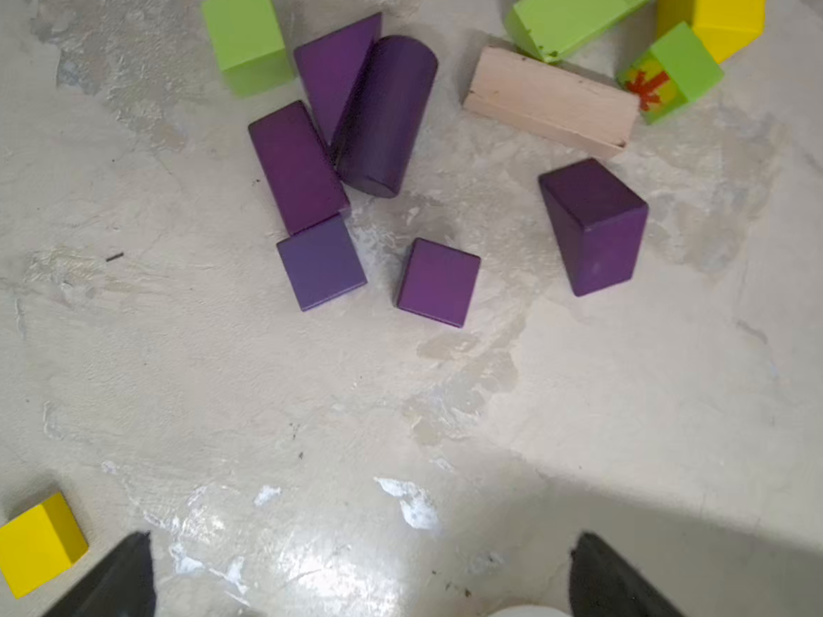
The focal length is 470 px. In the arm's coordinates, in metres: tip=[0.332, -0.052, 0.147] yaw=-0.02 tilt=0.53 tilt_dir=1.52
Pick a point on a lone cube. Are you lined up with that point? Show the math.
Lone cube: pixel (436, 283)
Spot straight below the gripper: (360, 417)
Offset right in the picture ≈ 0.032 m
Offset up in the picture ≈ 0.058 m
Picture right, in the arm's axes = (cos(yaw), sin(yaw)) = (cos(-0.02), sin(-0.02)) = (1.000, -0.020)
Picture up, in the arm's axes = (-sin(yaw), cos(yaw)) = (0.020, 1.000)
Move = offset right · picture right + offset up · picture up = 0.032 · (1.000, -0.020) + 0.058 · (0.020, 1.000) = (0.033, 0.057) m
Target = tip + move = (0.332, -0.052) + (0.033, 0.057) = (0.365, 0.005) m
Distance to move = √(0.033² + 0.057²) = 0.066 m
Lined up (within 0.02 m)? 0.066 ≥ 0.02, so no
